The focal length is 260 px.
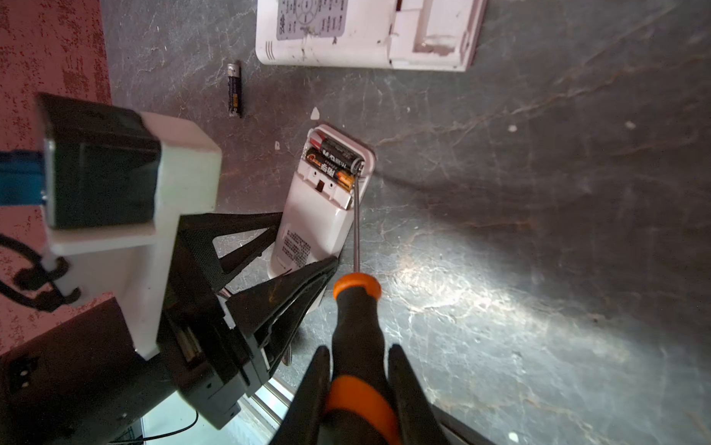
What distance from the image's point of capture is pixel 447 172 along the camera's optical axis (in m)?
0.138

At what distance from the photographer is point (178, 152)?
0.287 feet

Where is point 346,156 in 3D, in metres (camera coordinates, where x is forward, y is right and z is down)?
(0.163, -0.006, -0.039)

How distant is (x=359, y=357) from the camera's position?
0.077 m

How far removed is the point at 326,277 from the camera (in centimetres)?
17.6

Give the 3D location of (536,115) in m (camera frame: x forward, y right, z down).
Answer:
(0.112, 0.080, -0.044)

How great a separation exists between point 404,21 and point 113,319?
0.194 metres

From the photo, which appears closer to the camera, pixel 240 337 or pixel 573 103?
pixel 573 103

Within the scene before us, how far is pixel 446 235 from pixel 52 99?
0.161 m

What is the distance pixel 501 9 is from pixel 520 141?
55 mm

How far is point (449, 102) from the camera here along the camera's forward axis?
0.430ft

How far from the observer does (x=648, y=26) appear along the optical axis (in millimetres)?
89

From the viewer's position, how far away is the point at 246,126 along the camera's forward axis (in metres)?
0.235

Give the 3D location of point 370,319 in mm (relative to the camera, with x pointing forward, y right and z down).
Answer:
(91, 5, 31)

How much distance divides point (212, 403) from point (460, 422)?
0.137 meters

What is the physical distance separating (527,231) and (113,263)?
0.584 feet

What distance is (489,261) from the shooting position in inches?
5.23

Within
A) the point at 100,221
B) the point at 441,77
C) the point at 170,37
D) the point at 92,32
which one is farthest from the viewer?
the point at 92,32

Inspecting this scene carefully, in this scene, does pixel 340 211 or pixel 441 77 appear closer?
pixel 441 77

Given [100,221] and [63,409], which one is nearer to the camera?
[100,221]

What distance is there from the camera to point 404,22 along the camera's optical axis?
0.403ft

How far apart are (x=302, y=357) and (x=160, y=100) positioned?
1.165 feet

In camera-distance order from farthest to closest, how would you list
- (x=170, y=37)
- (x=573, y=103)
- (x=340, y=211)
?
(x=170, y=37)
(x=340, y=211)
(x=573, y=103)
